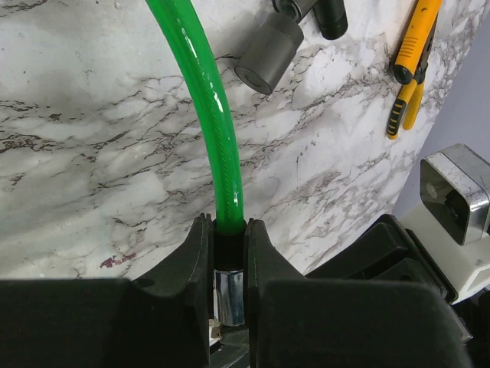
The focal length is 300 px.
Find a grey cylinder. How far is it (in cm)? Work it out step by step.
Pixel: (261, 67)
Endpoints: (249, 86), (292, 19)
Size in pixels = sqrt((292 - 249)**2 + (86 - 19)**2) = 80 px
Real size ~ 4.5 cm
Distance = focal length * real size / size in pixels = 300 * 4.5 / 80 = 16.9 cm
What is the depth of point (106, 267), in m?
0.210
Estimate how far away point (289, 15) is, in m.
0.191
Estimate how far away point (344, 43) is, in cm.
26.4
